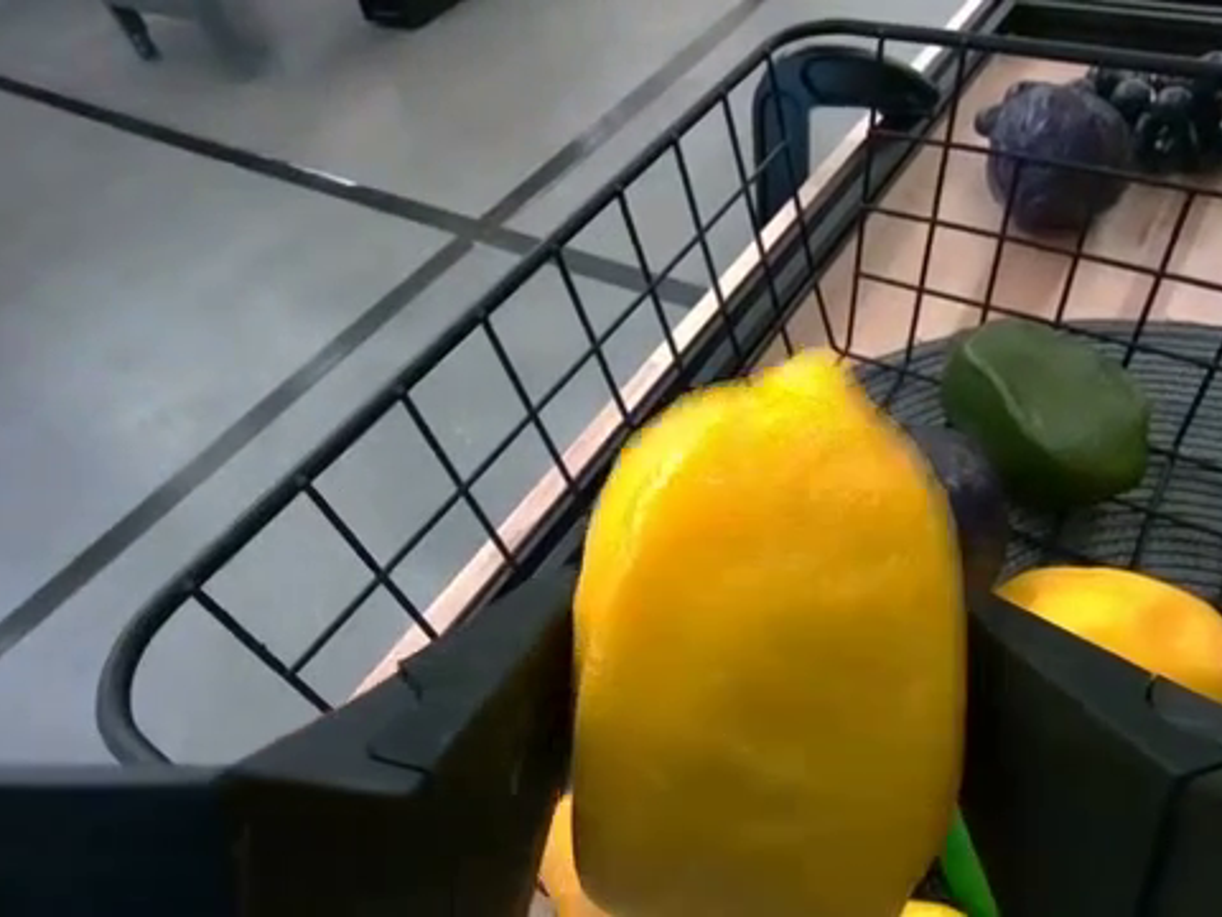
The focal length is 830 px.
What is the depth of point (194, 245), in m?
2.015
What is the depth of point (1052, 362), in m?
0.280
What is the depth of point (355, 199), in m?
2.056
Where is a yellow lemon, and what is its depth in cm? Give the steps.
Position in the image: (775, 625)
Edges: (574, 632), (966, 632)
Size in pixels = 966 − 574 = 392 px
Real size ≈ 3.9 cm
Depth = focal length × real size / size in pixels = 830 × 3.9 / 392 = 8.3 cm
